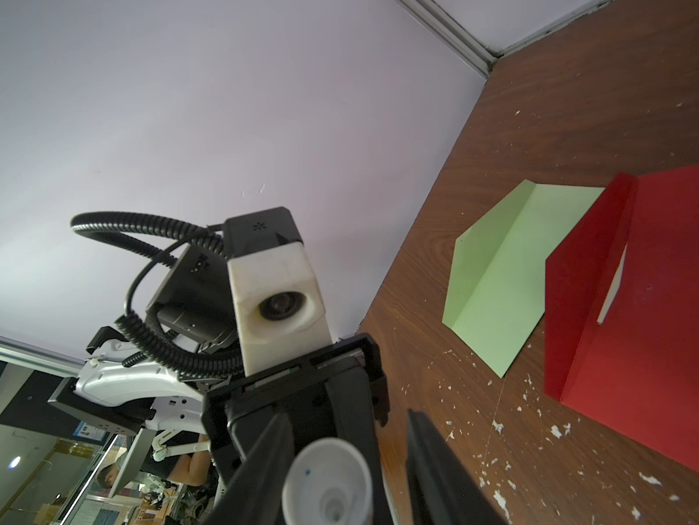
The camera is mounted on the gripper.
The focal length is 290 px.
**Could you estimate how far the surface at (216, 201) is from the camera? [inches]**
Looks like 24.8 inches.

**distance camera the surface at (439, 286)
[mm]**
The surface at (439, 286) sits about 558 millimetres away.

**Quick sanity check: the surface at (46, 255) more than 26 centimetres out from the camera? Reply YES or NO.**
YES

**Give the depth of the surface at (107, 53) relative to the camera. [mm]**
Looks like 513 millimetres.

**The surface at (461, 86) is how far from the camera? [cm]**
Maybe 68.8 centimetres.

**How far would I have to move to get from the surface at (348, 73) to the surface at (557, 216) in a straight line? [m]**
I'd say 0.484 metres.

